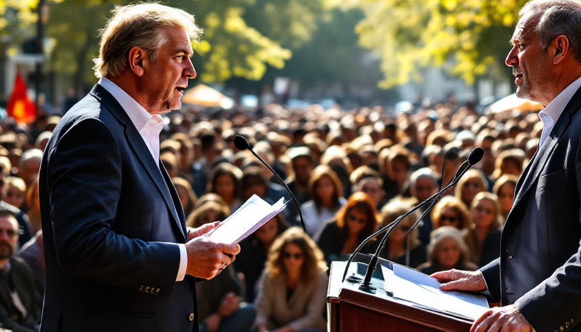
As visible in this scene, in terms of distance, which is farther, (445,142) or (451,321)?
(445,142)

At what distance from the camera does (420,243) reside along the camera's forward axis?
9.82 m

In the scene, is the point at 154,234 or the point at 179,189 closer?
the point at 154,234

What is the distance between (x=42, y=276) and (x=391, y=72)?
220 feet

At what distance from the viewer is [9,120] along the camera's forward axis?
67.7ft

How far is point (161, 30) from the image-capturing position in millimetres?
3340

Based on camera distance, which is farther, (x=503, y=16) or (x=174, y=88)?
(x=503, y=16)

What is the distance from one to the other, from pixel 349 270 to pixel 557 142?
2.62ft

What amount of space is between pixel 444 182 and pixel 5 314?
20.1 ft

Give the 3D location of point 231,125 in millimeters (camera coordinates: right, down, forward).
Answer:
(-1472, -1023, 24490)

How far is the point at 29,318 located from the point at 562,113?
5.42m

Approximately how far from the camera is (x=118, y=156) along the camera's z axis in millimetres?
3148

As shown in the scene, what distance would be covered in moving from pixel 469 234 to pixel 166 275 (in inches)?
260

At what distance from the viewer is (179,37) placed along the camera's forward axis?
338 centimetres

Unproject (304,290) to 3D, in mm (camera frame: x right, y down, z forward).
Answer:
(139, 1230, 9624)

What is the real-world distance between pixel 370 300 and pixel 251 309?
7.01 meters

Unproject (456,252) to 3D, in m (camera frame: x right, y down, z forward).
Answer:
(1.49, 0.78, 8.70)

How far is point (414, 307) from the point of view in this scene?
2815 mm

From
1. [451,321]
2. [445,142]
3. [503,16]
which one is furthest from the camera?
[503,16]

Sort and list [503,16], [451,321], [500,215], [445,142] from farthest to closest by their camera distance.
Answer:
[503,16]
[445,142]
[500,215]
[451,321]

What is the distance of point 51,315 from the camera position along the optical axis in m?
3.24

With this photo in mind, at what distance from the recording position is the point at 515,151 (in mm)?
11360

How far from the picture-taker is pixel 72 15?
3792cm
